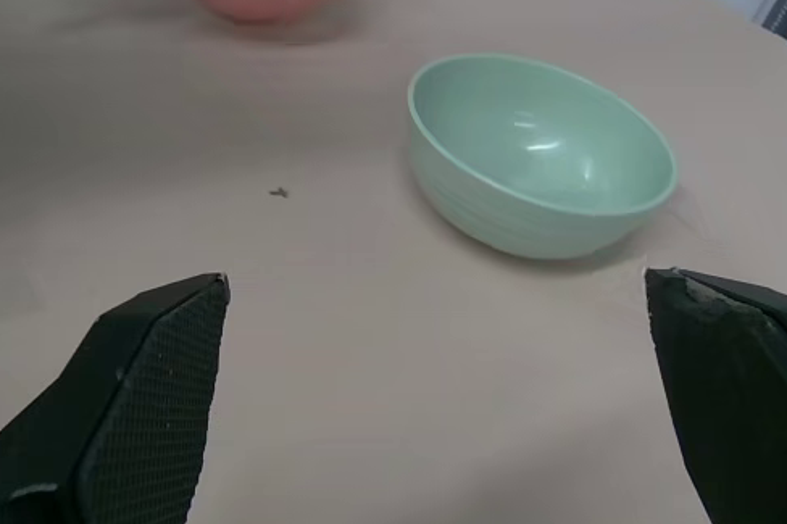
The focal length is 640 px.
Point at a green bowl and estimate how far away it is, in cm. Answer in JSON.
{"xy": [541, 160], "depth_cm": 33.6}
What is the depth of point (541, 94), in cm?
33.7
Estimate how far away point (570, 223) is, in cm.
25.0
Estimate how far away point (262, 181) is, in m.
0.30
